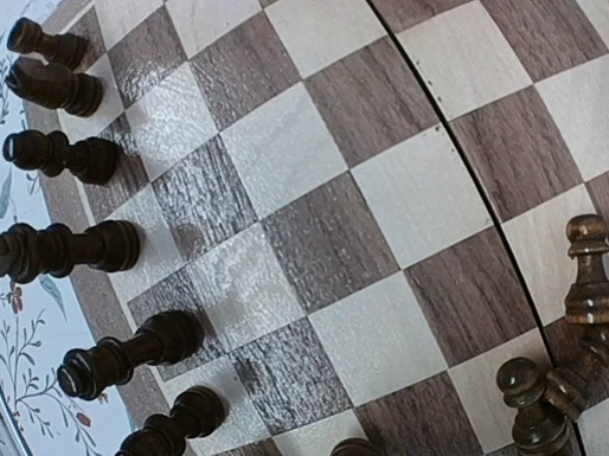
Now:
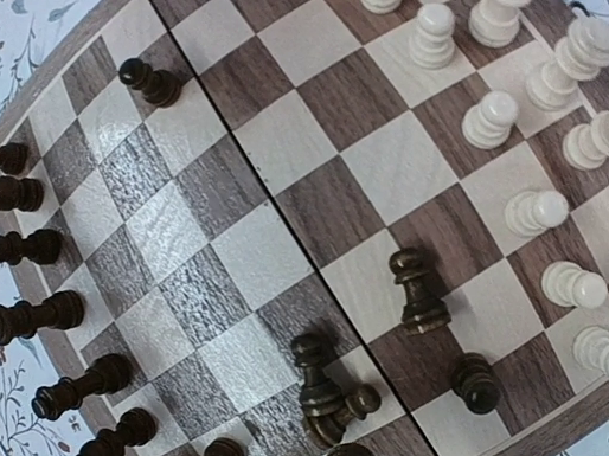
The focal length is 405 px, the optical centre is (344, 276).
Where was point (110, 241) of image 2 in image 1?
[194, 157]
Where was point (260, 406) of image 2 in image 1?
[387, 399]
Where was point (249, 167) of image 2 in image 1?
[417, 80]
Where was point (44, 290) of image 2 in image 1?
[86, 219]
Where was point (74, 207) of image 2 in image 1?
[144, 113]
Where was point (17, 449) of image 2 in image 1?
[25, 414]
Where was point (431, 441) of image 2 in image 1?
[587, 450]
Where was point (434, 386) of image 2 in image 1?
[606, 385]
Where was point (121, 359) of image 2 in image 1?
[188, 319]
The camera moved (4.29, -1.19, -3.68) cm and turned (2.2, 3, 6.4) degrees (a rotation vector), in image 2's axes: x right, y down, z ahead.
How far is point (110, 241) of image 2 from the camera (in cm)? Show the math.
Match in image 1: (194, 157)
Lens distortion: too large to triangulate
Depth by eye ≈ 15.1 cm
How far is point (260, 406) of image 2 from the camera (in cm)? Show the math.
Match in image 1: (387, 399)
Lens distortion: too large to triangulate
Depth by eye ≈ 14.8 cm
